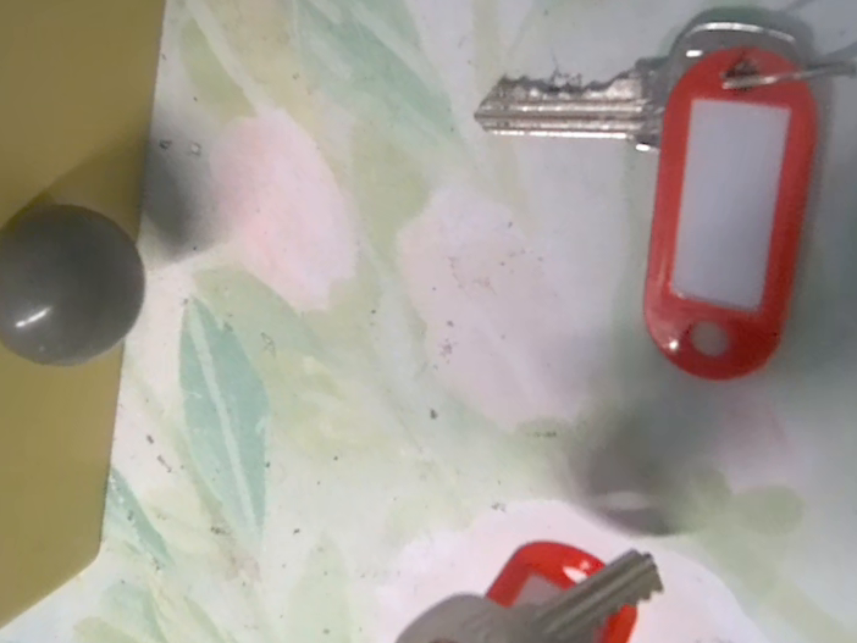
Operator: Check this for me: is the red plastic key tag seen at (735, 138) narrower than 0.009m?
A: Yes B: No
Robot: B
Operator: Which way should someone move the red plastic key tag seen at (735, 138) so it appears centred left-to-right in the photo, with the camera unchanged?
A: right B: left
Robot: B
